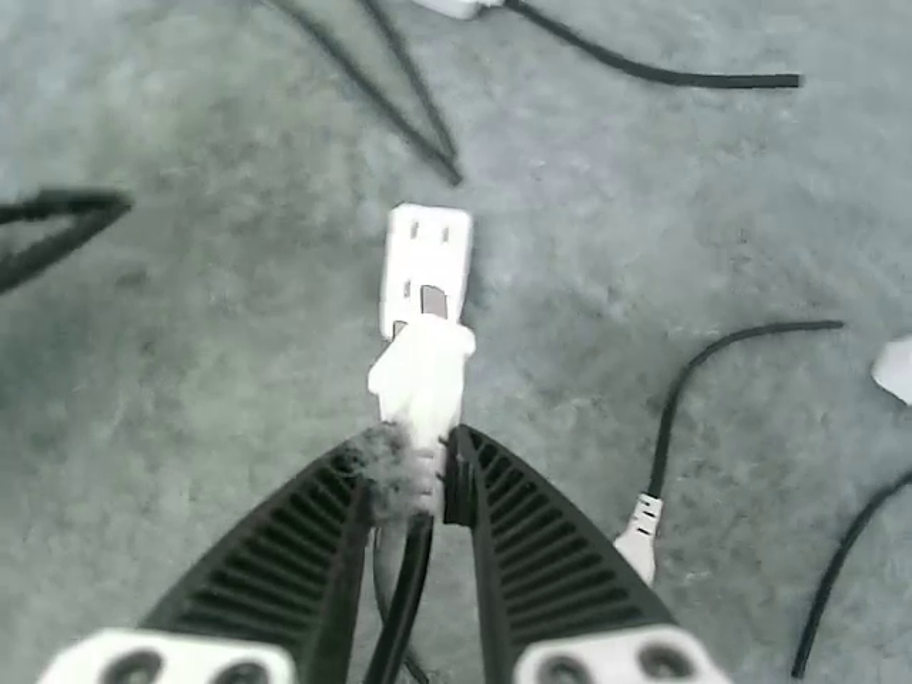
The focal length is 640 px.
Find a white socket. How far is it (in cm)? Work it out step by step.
Location: (428, 264)
Edges: (383, 270), (467, 279)
Apparent size = sqrt((467 - 383)^2 + (279 - 270)^2) = 84 px
Physical size ≈ 3.1 cm
Depth = focal length * physical size / apparent size = 640 * 3.1 / 84 = 23.6 cm
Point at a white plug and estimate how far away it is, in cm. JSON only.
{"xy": [425, 371], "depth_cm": 13.7}
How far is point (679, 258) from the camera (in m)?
0.274
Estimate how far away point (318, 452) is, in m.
0.249
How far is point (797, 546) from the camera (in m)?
0.274
